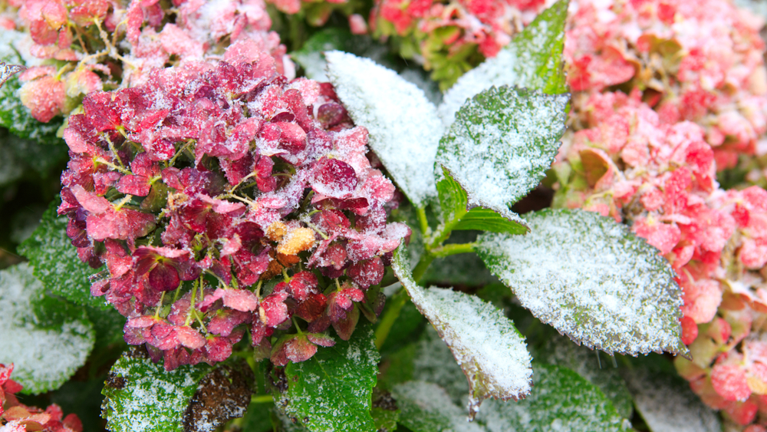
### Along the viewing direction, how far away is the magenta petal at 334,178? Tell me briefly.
The estimated depth of the magenta petal at 334,178 from the camera is 29 cm.

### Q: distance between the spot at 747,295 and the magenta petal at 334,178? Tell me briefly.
As the crow flies, the spot at 747,295 to the magenta petal at 334,178 is 24 cm.

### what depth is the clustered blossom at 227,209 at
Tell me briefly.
The camera sees the clustered blossom at 227,209 at a depth of 27 cm.

